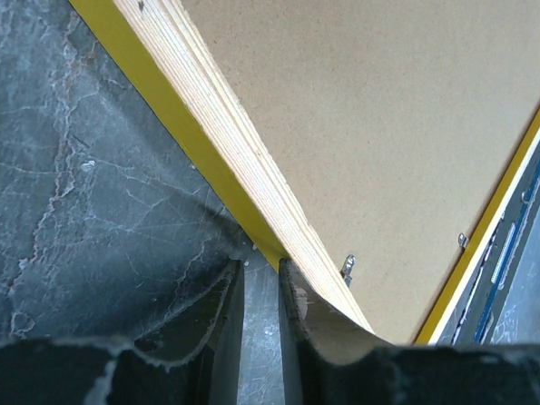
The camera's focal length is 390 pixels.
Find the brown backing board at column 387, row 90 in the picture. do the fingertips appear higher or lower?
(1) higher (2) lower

2

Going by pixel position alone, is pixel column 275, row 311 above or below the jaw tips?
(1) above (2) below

2

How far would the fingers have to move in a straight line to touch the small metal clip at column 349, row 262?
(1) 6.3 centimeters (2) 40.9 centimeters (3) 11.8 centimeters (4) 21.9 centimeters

1

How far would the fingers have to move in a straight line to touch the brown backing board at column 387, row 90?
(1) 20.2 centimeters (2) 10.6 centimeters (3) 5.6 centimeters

2

